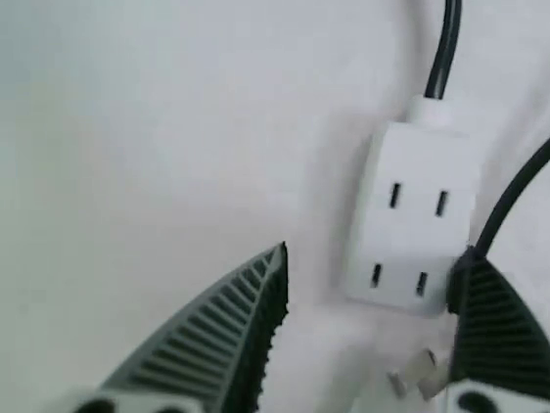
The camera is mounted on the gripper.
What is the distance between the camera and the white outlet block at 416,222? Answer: 128 millimetres
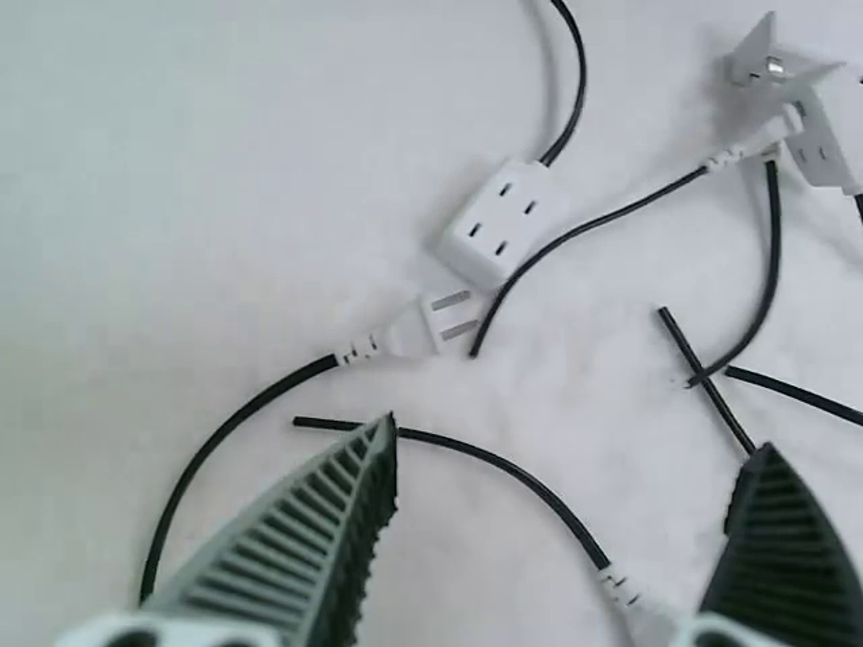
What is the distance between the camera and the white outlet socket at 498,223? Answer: 241 millimetres
